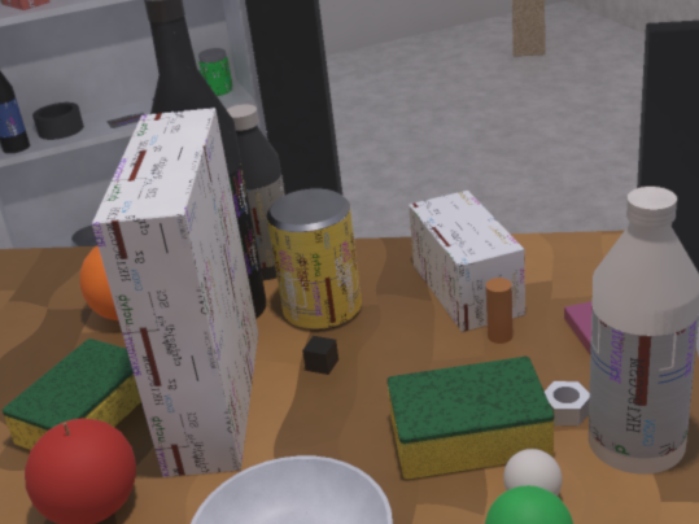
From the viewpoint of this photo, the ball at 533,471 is 640 millimetres away.
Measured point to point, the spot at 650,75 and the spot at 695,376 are 1529 millimetres apart.
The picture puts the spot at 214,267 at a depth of 695 millimetres.
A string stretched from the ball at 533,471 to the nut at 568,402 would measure 122 millimetres.
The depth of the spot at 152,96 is 2319 millimetres.
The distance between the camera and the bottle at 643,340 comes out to 617 millimetres.
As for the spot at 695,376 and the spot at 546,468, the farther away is the spot at 695,376.
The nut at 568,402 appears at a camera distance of 748 millimetres.
